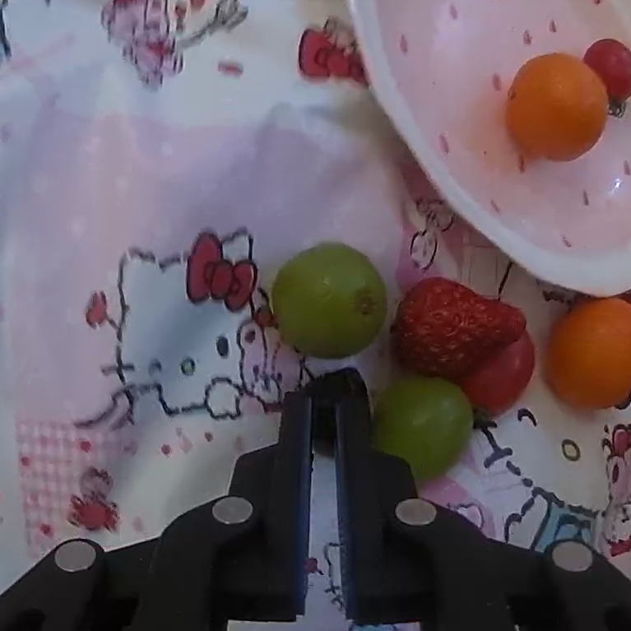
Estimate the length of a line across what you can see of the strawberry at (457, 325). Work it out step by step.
Actual span ≈ 2.8 cm
Endpoints: (437, 376), (472, 291)
Apparent span = √((472 − 437)² + (376 − 291)²) = 92 px
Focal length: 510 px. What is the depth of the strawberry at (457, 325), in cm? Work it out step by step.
Depth = focal length × actual span ÷ apparent span = 510 × 2.8 ÷ 92 = 15.5 cm
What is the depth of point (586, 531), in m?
0.16
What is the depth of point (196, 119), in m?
0.14
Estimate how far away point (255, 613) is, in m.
0.06
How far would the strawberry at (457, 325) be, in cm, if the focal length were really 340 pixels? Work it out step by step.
Depth = focal length × actual span ÷ apparent span = 340 × 2.8 ÷ 92 = 10.3 cm
